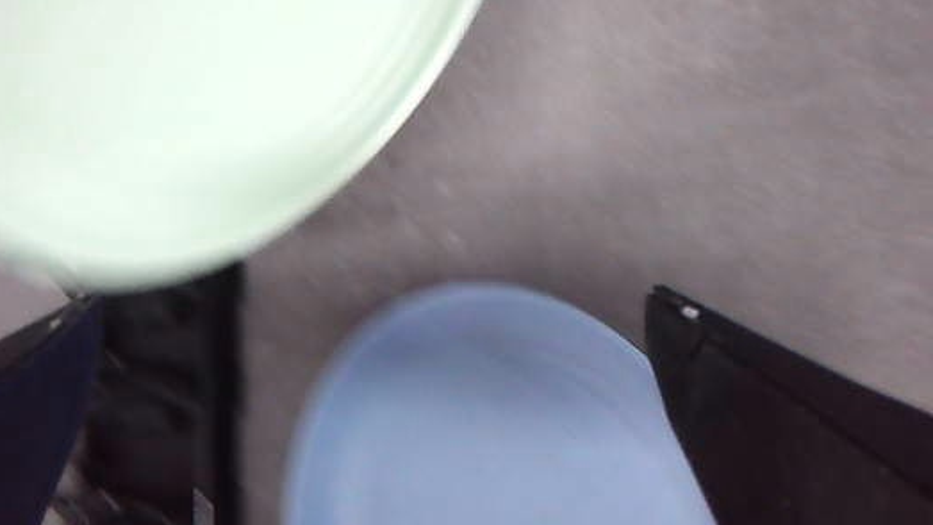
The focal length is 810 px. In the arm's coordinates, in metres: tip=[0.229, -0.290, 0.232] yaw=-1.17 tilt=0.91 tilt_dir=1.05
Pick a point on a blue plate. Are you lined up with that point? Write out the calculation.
Blue plate: at (505, 458)
Where the gripper would land, going straight down: (374, 318)
Offset right in the picture ≈ -0.097 m (measured in the arm's xy plane; from this camera angle, the point appears right of the landing spot)
Offset up in the picture ≈ -0.028 m
Picture right, in the arm's axes = (cos(yaw), sin(yaw)) = (cos(-1.17), sin(-1.17)) = (0.390, -0.921)
Picture up, in the arm's axes = (-sin(yaw), cos(yaw)) = (0.921, 0.390)
Move = offset right * picture right + offset up * picture up = -0.097 * (0.390, -0.921) + (-0.028) * (0.921, 0.390) = (-0.064, 0.078) m
Target = tip + move = (0.229, -0.290) + (-0.064, 0.078) = (0.165, -0.212) m
Length of the move = sqrt((-0.064)^2 + 0.078^2) = 0.101 m
Lined up (within 0.02 m)? 0.101 >= 0.02, so no
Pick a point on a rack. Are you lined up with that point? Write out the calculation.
Rack: at (168, 424)
Where the gripper would land, going straight down: (374, 318)
Offset right in the picture ≈ -0.007 m
Offset up in the picture ≈ -0.017 m
Picture right, in the arm's axes = (cos(yaw), sin(yaw)) = (cos(-1.17), sin(-1.17)) = (0.390, -0.921)
Picture up, in the arm's axes = (-sin(yaw), cos(yaw)) = (0.921, 0.390)
Move = offset right * picture right + offset up * picture up = -0.007 * (0.390, -0.921) + (-0.017) * (0.921, 0.390) = (-0.018, 0.000) m
Target = tip + move = (0.229, -0.290) + (-0.018, 0.000) = (0.211, -0.290) m
Length of the move = sqrt((-0.018)^2 + 0.000^2) = 0.018 m
Lined up (within 0.02 m)? 0.018 < 0.02, so yes
